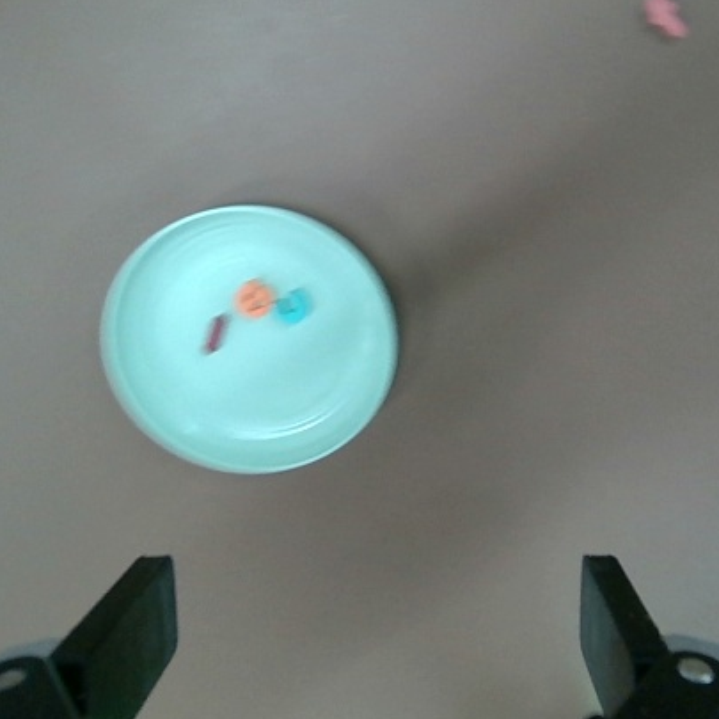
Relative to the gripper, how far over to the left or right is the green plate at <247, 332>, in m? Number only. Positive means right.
-0.117
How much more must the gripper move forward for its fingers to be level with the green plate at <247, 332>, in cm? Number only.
33.0
